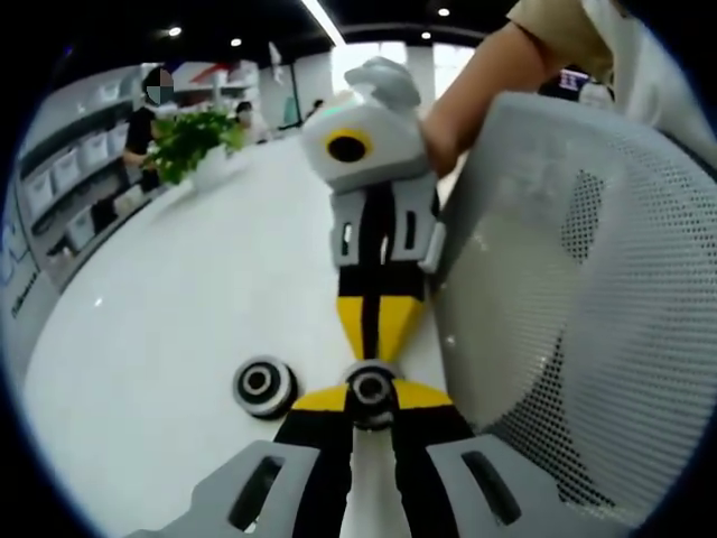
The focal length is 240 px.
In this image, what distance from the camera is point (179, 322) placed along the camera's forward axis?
0.193 m

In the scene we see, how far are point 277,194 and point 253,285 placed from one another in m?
0.274

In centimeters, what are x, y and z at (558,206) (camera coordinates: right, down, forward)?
(13.1, -4.8, 12.1)

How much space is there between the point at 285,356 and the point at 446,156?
216mm

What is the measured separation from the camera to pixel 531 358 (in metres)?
0.120

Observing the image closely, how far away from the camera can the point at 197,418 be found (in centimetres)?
12.0

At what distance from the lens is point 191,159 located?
1.603 ft

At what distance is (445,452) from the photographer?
0.052m

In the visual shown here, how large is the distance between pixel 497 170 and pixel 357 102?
14.0 centimetres

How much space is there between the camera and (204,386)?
141mm

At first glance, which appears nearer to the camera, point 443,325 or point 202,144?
point 443,325

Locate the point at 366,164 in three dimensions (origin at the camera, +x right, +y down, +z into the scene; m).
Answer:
(-0.001, -0.069, 0.136)

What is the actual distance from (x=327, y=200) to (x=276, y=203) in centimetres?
10.1

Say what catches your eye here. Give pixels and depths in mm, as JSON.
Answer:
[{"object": "leafy green plant", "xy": [193, 140], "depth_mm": 461}]

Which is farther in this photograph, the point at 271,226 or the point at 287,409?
the point at 271,226

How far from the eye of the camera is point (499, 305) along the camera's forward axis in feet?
0.534

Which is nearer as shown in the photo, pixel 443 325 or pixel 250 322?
pixel 250 322

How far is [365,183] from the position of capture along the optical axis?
0.521ft
